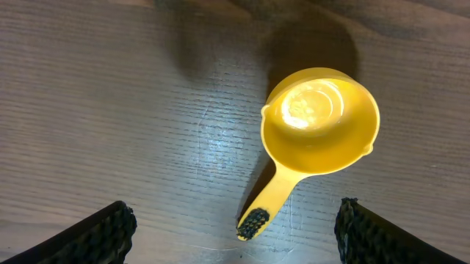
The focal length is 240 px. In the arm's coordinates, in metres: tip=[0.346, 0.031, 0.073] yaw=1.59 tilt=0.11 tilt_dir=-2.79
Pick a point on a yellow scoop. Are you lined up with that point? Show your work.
Yellow scoop: pixel (320, 123)
Going straight down, the gripper lands at: (240, 139)
Offset right in the image ≈ 0.054 m
Offset up in the image ≈ 0.014 m
Image right, in the arm's axes = (cos(yaw), sin(yaw)) = (cos(1.59), sin(1.59)) = (-0.019, 1.000)
Image up, in the arm's axes = (-sin(yaw), cos(yaw)) = (-1.000, -0.019)
Move = offset right × image right + offset up × image up = 0.054 × (-0.019, 1.000) + 0.014 × (-1.000, -0.019) = (-0.015, 0.054) m
Goal = tip + move = (0.346, 0.031) + (-0.015, 0.054) = (0.331, 0.085) m
Length of the move = √((-0.015)² + 0.054²) = 0.056 m
Lined up (within 0.02 m)? 0.056 ≥ 0.02, so no
